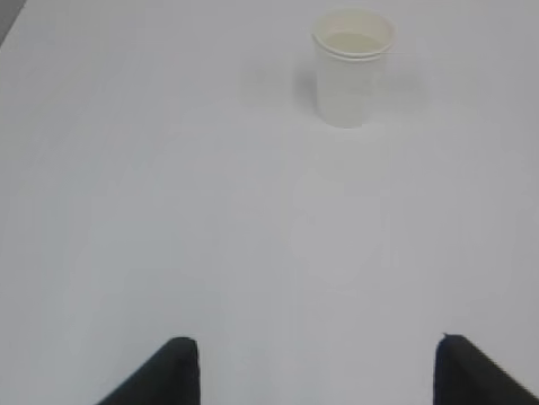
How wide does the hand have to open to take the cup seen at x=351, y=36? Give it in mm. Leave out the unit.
57
